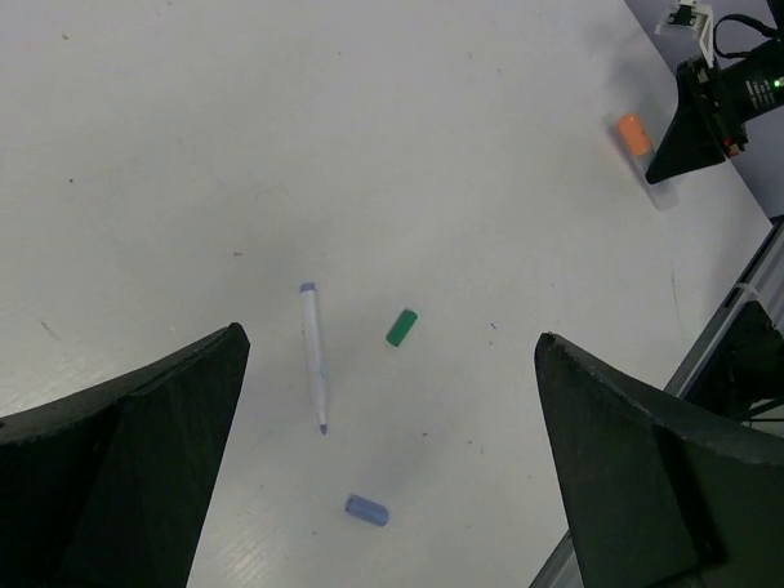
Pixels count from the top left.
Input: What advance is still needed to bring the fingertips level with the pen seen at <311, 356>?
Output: 11.6 cm forward.
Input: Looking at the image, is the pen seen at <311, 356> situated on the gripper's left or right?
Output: Confirmed: left.
